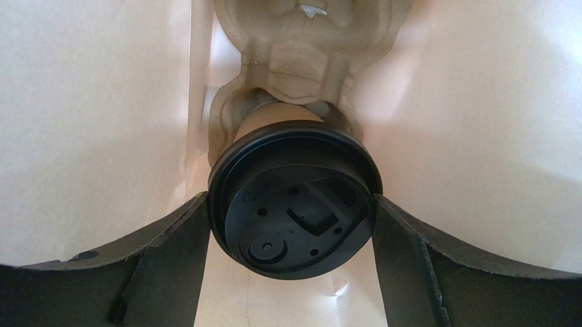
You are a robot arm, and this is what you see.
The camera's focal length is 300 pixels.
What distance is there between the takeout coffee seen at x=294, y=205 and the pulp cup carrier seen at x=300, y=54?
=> 0.110 m.
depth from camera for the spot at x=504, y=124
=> 0.200 m.
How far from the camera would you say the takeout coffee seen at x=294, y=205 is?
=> 0.125 m.
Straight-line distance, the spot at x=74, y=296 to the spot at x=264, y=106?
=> 0.160 m.
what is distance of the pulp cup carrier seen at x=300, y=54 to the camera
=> 0.190 m.
